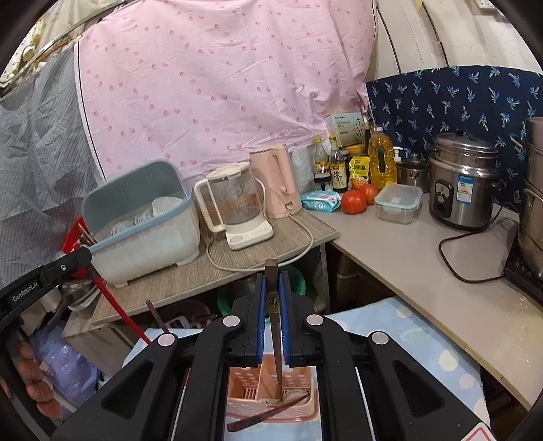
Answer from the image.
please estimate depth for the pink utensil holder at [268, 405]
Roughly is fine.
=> 7 in
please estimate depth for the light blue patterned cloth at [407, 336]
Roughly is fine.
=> 12 in
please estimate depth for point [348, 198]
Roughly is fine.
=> 27 in
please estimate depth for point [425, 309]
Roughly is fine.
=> 12 in
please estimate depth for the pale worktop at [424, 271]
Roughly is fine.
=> 15 in
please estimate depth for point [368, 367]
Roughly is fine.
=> 2 in
